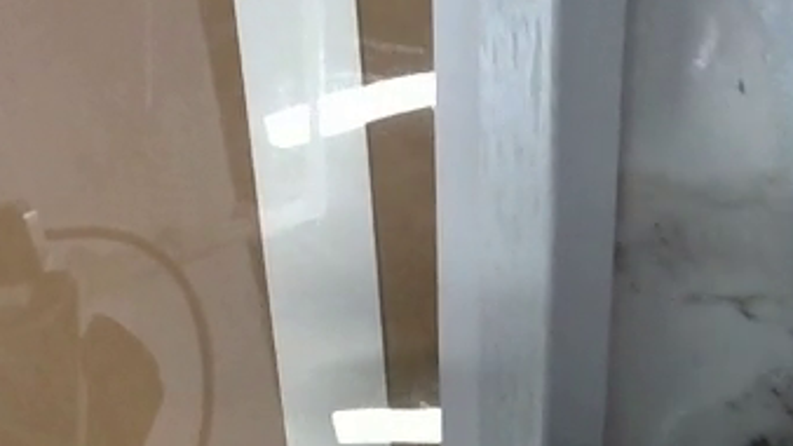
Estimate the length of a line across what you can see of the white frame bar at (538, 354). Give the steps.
Actual size ≈ 2.6 cm
Edge pixels: (442, 354), (606, 354)
Size in pixels = 606 - 442 = 164 px
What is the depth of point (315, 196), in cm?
16.5
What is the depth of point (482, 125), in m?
0.131
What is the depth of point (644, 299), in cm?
14.3
